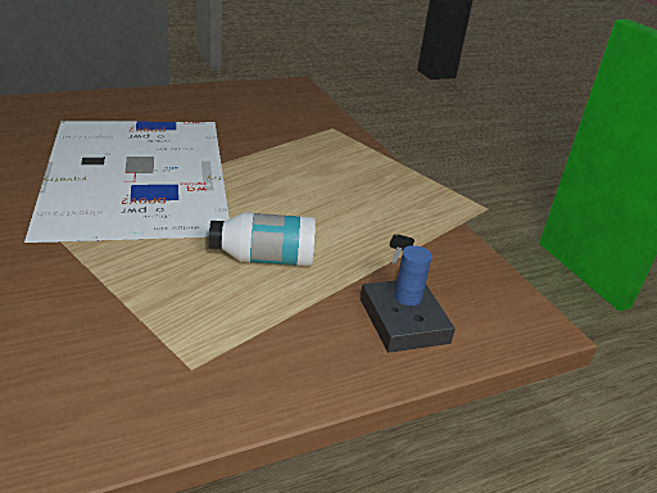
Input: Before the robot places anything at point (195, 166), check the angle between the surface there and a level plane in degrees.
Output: 0°
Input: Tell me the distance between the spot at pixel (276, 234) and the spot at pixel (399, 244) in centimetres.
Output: 15.3 cm
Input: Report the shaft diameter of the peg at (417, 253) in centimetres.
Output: 2.7 cm
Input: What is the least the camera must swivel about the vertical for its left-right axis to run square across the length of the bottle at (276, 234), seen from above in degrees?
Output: 85°
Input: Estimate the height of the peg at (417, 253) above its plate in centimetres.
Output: 5.0 cm
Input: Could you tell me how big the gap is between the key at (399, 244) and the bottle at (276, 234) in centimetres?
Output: 8.7 cm
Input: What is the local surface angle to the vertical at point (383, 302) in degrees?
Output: 90°
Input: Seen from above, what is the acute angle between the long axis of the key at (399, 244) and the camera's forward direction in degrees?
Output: 15°
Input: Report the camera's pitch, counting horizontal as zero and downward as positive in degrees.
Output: 34°
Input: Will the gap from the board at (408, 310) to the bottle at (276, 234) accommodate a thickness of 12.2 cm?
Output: No
